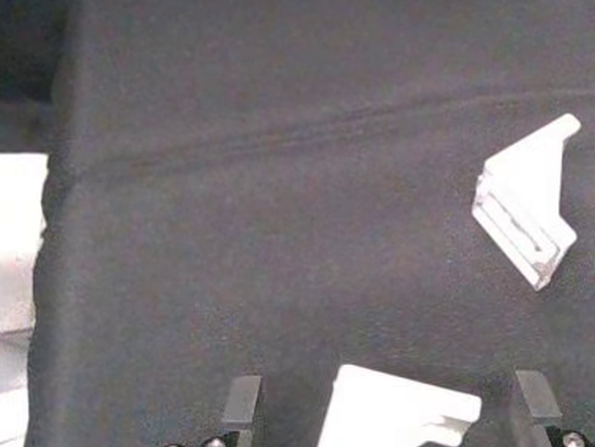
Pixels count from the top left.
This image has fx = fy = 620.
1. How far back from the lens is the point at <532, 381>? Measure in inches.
roughly 6.0 inches
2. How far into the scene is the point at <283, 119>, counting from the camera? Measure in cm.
roughly 26.0 centimetres
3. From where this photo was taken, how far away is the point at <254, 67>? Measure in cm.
roughly 27.4 centimetres
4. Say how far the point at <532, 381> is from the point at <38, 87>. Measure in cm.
roughly 120.5 centimetres
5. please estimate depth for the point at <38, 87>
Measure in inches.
roughly 46.7 inches
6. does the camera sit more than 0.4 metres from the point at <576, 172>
no
